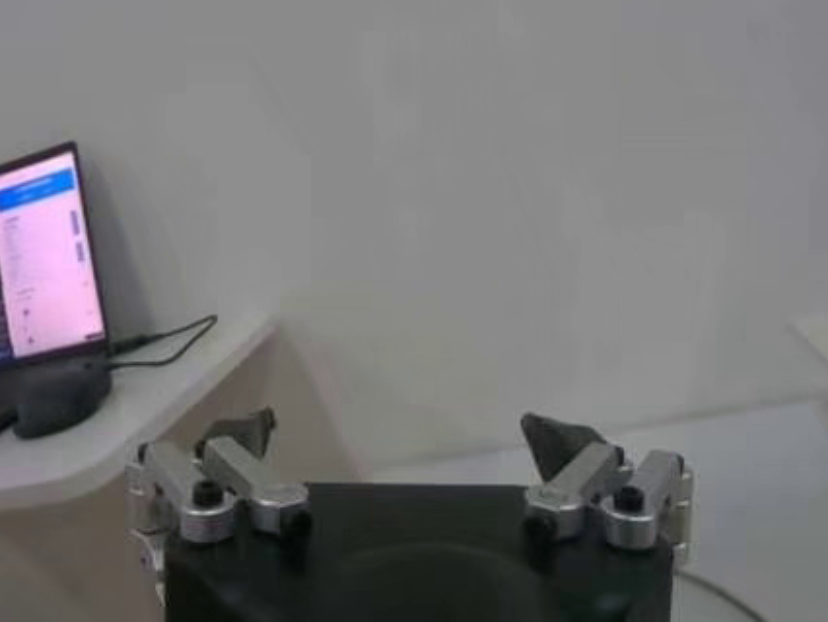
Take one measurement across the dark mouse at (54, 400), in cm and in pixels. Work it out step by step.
Physical span: about 7.8 cm
Opposite edges: (18, 413), (108, 383)
Apparent span = sqrt((108 - 18)^2 + (413 - 383)^2) = 95 px
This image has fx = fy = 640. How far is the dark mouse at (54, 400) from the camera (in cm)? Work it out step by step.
Depth = focal length * physical span / apparent span = 640 * 7.8 / 95 = 52.5 cm
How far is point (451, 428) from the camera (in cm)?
69.9
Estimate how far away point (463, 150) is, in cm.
64.3
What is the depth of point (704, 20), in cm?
57.2
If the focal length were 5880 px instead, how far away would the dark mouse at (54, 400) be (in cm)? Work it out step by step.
Depth = focal length * physical span / apparent span = 5880 * 7.8 / 95 = 482.8 cm
